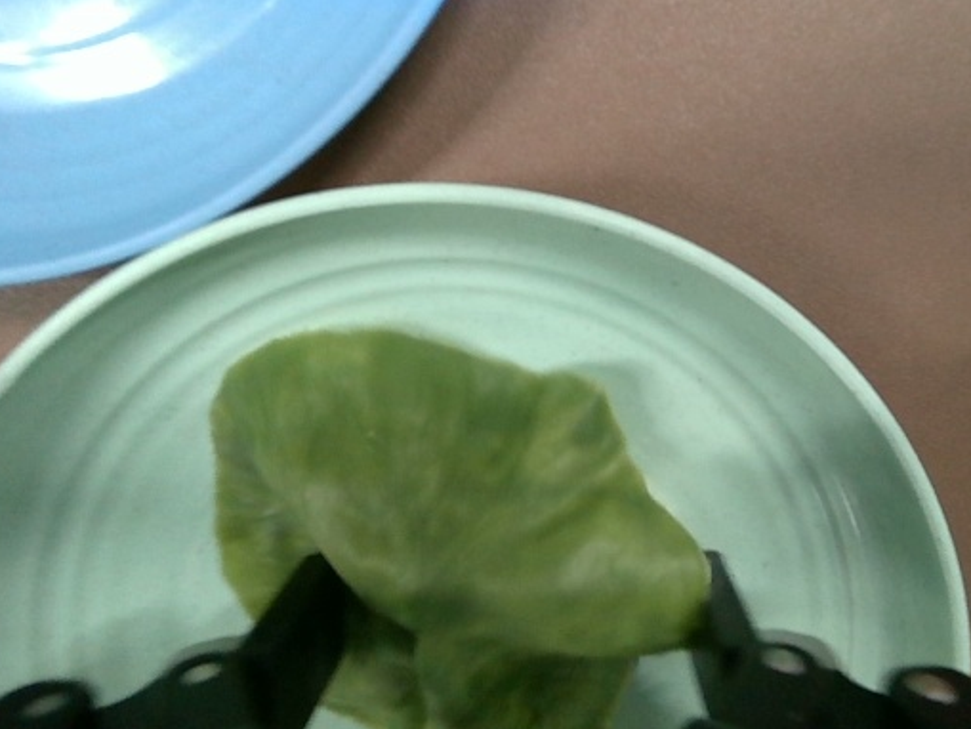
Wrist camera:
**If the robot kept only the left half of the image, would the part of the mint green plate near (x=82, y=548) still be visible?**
Yes

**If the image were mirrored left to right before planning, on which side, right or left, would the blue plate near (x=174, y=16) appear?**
Right

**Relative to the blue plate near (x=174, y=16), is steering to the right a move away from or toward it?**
Away from

